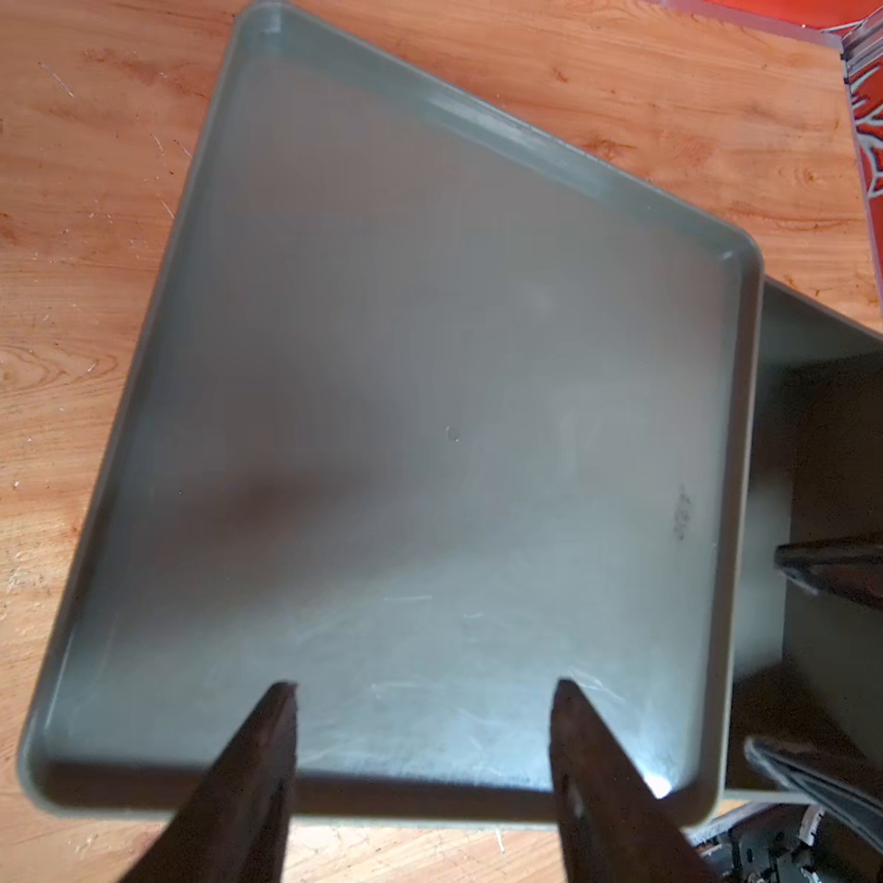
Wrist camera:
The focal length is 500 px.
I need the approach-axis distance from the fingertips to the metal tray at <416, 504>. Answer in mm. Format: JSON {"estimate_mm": 59}
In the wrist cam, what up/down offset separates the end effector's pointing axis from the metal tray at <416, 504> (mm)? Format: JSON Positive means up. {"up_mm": 3}
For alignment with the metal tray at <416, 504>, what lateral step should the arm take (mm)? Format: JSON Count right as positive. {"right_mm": -1}
